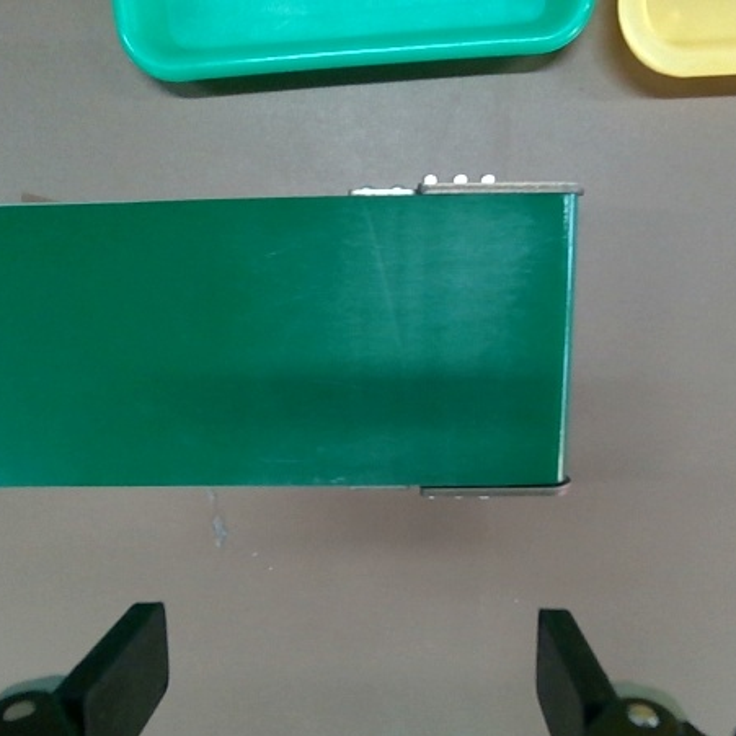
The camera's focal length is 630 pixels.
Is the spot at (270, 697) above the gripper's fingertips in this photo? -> No.
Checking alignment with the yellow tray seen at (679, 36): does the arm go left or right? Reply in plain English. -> Compared with the jaws, the yellow tray seen at (679, 36) is off to the right.
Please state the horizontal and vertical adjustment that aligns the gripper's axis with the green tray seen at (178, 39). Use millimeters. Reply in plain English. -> The in-plane displacement from the gripper axis to the green tray seen at (178, 39) amounts to 111 millimeters to the left and 236 millimeters up.
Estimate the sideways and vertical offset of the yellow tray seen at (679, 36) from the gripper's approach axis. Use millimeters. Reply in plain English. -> To line the gripper up with the yellow tray seen at (679, 36) in its own frame, it should move 167 millimeters to the right and 235 millimeters up.
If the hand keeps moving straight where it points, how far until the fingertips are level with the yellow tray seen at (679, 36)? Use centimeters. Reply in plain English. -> Depth-wise, along the approach, the yellow tray seen at (679, 36) lies in front of the fingers by 20.8 centimeters.
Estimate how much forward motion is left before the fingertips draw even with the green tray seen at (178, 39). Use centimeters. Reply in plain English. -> Depth-wise, along the approach, the green tray seen at (178, 39) lies in front of the fingers by 21.7 centimeters.
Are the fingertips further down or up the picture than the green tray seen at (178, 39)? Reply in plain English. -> In the picture, the fingertips appear further down.
